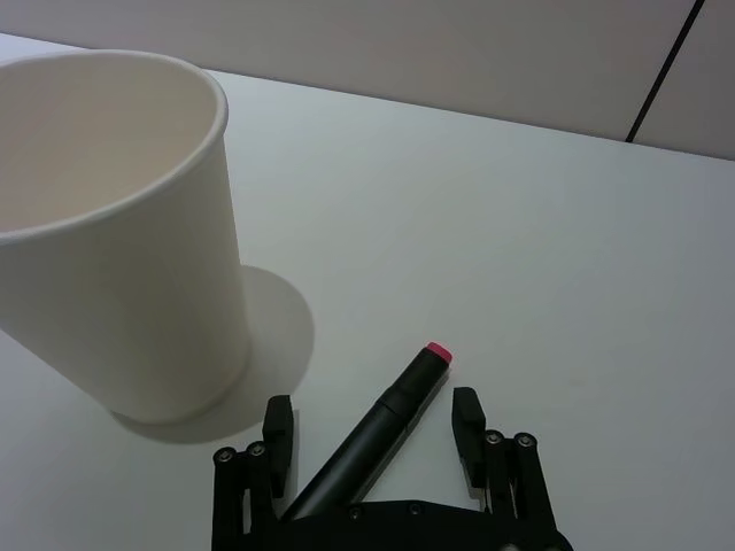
1. Distance from camera: which is greater, the spot at pixel [378, 36] or the pen located at [384, 425]?
spot at pixel [378, 36]
2. Please compare the spot at pixel [380, 83] and the spot at pixel [301, 288] and say which is nearer to the camera.
spot at pixel [301, 288]
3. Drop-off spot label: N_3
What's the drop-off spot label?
N_3
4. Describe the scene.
A white cup stands on a plain white surface at the left, casting a soft shadow. A black marker with a pinkish-red end lies between the fingers of a black gripper at the bottom. Behind the surface is a pale wall or panel with a dark line at the upper right.
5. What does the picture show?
A black gripper is positioned over a black marker with a red end, near a white cup on a white surface.
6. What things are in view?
A white cup, a black marker with a red end, and a black gripper.
